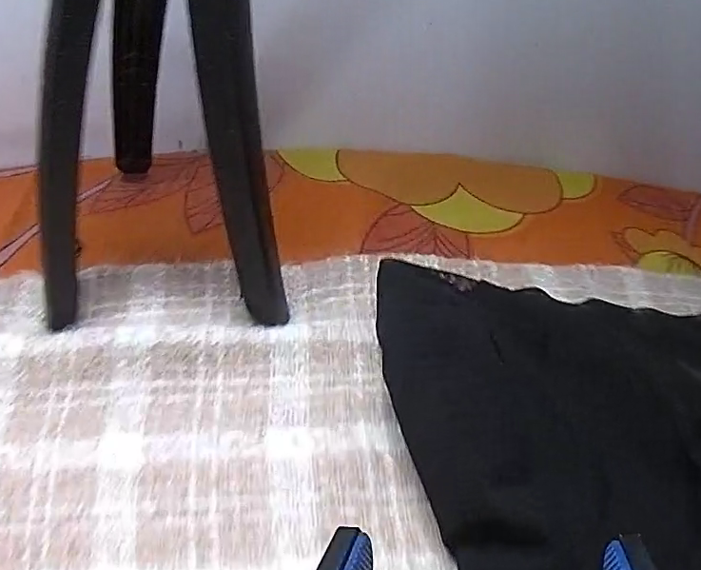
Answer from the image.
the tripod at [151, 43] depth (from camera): 179 mm
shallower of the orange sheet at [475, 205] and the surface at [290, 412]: the surface at [290, 412]
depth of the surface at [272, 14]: 215 mm
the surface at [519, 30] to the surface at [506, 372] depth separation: 75 mm
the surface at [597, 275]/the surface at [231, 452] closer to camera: the surface at [231, 452]
